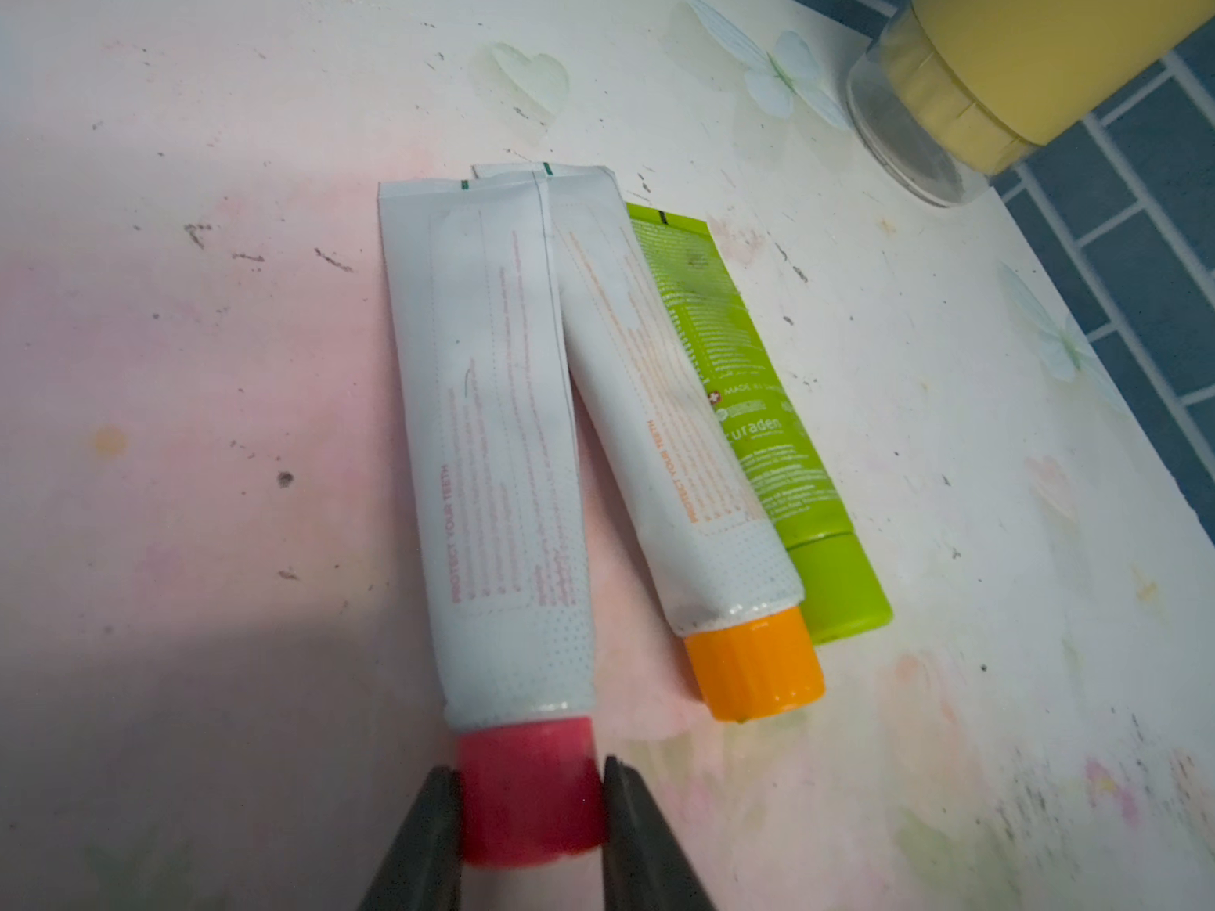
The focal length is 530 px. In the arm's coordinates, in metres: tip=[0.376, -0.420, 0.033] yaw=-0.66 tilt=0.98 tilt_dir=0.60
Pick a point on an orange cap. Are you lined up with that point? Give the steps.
Orange cap: pixel (756, 666)
Spot straight below the gripper: (535, 760)
Error right in the picture ≈ 0.051 m
Error up in the picture ≈ 0.016 m
Picture right, in the arm's axes = (cos(yaw), sin(yaw)) = (cos(-0.66), sin(-0.66)) = (0.790, -0.613)
Picture up, in the arm's axes = (-sin(yaw), cos(yaw)) = (0.613, 0.790)
Move = error right · picture right + error up · picture up = 0.051 · (0.790, -0.613) + 0.016 · (0.613, 0.790) = (0.050, -0.019) m
New position = tip + move = (0.376, -0.420) + (0.050, -0.019) = (0.426, -0.439) m
Distance to move = √(0.050² + (-0.019)²) = 0.053 m
Lined up (within 0.02 m)? 0.053 ≥ 0.02, so no
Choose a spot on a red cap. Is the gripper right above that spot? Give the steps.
Red cap: pixel (522, 793)
Spot straight below the gripper: (535, 760)
Error right in the picture ≈ -0.007 m
Error up in the picture ≈ -0.004 m
Picture right, in the arm's axes = (cos(yaw), sin(yaw)) = (cos(-0.66), sin(-0.66)) = (0.790, -0.613)
Picture up, in the arm's axes = (-sin(yaw), cos(yaw)) = (0.613, 0.790)
Move = error right · picture right + error up · picture up = -0.007 · (0.790, -0.613) + (-0.004) · (0.613, 0.790) = (-0.008, 0.001) m
New position = tip + move = (0.376, -0.420) + (-0.008, 0.001) = (0.368, -0.419) m
Distance to move = √((-0.008)² + 0.001²) = 0.008 m
Lined up (within 0.02 m)? 0.008 < 0.02, so yes
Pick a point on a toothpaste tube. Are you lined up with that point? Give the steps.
Toothpaste tube: pixel (494, 460)
Spot straight below the gripper: (535, 760)
Error right in the picture ≈ -0.010 m
Error up in the picture ≈ 0.053 m
Picture right, in the arm's axes = (cos(yaw), sin(yaw)) = (cos(-0.66), sin(-0.66)) = (0.790, -0.613)
Picture up, in the arm's axes = (-sin(yaw), cos(yaw)) = (0.613, 0.790)
Move = error right · picture right + error up · picture up = -0.010 · (0.790, -0.613) + 0.053 · (0.613, 0.790) = (0.025, 0.048) m
New position = tip + move = (0.376, -0.420) + (0.025, 0.048) = (0.401, -0.372) m
Distance to move = √(0.025² + 0.048²) = 0.054 m
Lined up (within 0.02 m)? 0.054 ≥ 0.02, so no
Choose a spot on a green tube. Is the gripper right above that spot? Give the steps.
Green tube: pixel (757, 429)
Spot straight below the gripper: (535, 760)
Error right in the picture ≈ 0.069 m
Error up in the picture ≈ 0.076 m
Picture right, in the arm's axes = (cos(yaw), sin(yaw)) = (cos(-0.66), sin(-0.66)) = (0.790, -0.613)
Picture up, in the arm's axes = (-sin(yaw), cos(yaw)) = (0.613, 0.790)
Move = error right · picture right + error up · picture up = 0.069 · (0.790, -0.613) + 0.076 · (0.613, 0.790) = (0.101, 0.018) m
New position = tip + move = (0.376, -0.420) + (0.101, 0.018) = (0.477, -0.402) m
Distance to move = √(0.101² + 0.018²) = 0.103 m
Lined up (within 0.02 m)? 0.103 ≥ 0.02, so no
